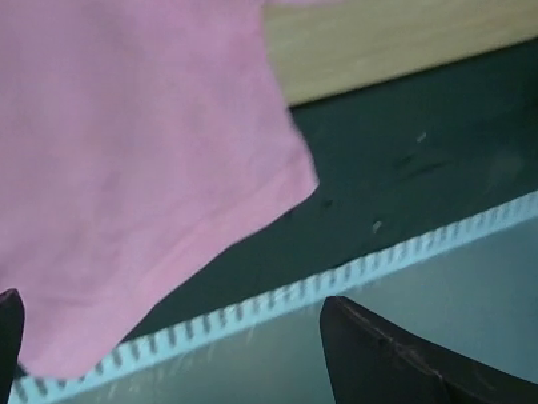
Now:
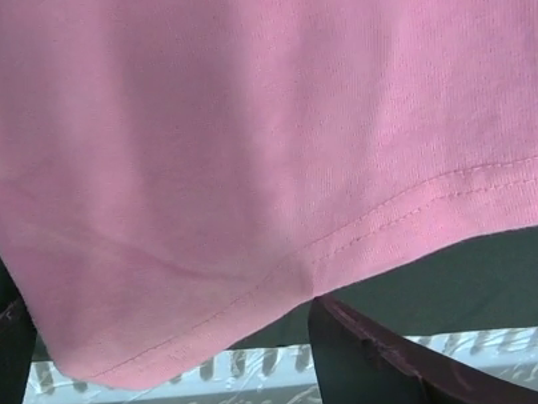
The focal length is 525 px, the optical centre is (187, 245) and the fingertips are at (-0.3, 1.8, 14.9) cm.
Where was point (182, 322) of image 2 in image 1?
[89, 330]
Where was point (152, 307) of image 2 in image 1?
[71, 326]
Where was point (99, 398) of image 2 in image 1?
[59, 396]
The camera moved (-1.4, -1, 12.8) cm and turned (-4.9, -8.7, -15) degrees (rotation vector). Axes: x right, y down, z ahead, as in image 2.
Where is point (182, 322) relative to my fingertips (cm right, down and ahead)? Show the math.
Match in image 1: (89, 330)
Lens distortion: small
With the camera's turn undone = (89, 330) rotated by (4.9, 8.7, 15) degrees = (157, 267)
Parallax in y = 267 - 322 = -55 px
Pixels from centre = 267 - 245 = 22 px
Depth = (focal length × move down - pixels from centre × move ahead) / parallax = (525 × (-1) - 22 × 12.8) / (-55) = (-525 - 281.6) / (-55) = -806.6 / (-55) = 14.7 cm
Right of the camera = (x - centre x) × depth / focal length = (182 - 187) × 14.7 / 525 = -0.1 cm
Down from the camera = (y - centre y) × depth / focal length = (322 - 245) × 14.7 / 525 = 2.2 cm
From the fingertips = (right, down, depth) - fingertips = (-0.1, 2.2, 14.7) - (-0.3, 1.8, 14.9) = (0.2, 0.4, -0.2) cm
If I closed now, would that point be between the fingertips? yes
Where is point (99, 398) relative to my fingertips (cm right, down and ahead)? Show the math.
Match in image 1: (59, 396)
Lens distortion: small
With the camera's turn undone = (59, 396) rotated by (4.9, 8.7, 15) degrees = (115, 319)
Parallax in y = 319 - 398 = -79 px
Pixels from centre = 319 - 245 = 74 px
Depth = (focal length × move down - pixels from centre × move ahead) / parallax = (525 × (-1) - 74 × 12.8) / (-79) = (-525 - 947.2) / (-79) = -1472.2 / (-79) = 18.6 cm
Right of the camera = (x - centre x) × depth / focal length = (99 - 187) × 18.6 / 525 = -3.1 cm
Down from the camera = (y - centre y) × depth / focal length = (398 - 245) × 18.6 / 525 = 5.4 cm
From the fingertips = (right, down, depth) - fingertips = (-3.1, 5.4, 18.6) - (-0.3, 1.8, 14.9) = (-2.8, 3.6, 3.7) cm
If I closed now, would that point be between the fingertips? no
